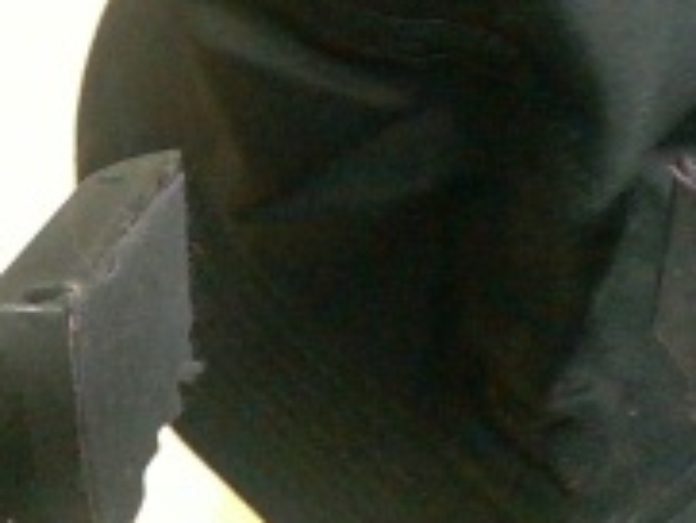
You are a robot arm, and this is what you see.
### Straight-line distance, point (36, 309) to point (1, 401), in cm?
1.0 cm

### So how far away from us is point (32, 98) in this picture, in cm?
40.6 cm

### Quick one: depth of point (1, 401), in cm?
7.4 cm

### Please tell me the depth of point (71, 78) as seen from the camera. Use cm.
40.8 cm

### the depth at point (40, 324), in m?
0.071 m

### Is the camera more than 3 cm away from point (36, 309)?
yes

